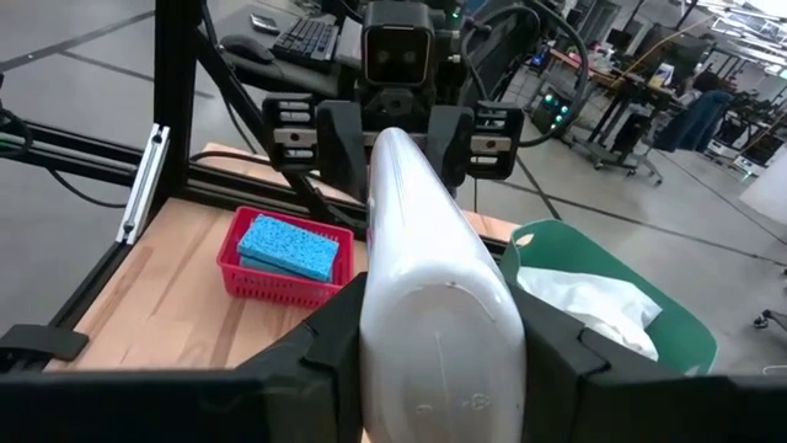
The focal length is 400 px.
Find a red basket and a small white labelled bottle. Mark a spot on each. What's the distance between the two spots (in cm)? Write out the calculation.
Red basket: pixel (250, 283), depth ≈ 44.9 cm
Small white labelled bottle: pixel (440, 321), depth ≈ 7.3 cm
Difference across the image ≈ 17.7 cm
Depth difference = 44.9 − 7.3 = 37.6 cm
Total distance = √(difference across the image² + depth difference²) = √(17.7² + 37.6²) = 41.6 cm
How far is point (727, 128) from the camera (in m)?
5.20
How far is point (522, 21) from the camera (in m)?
0.46
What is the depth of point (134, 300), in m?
0.42
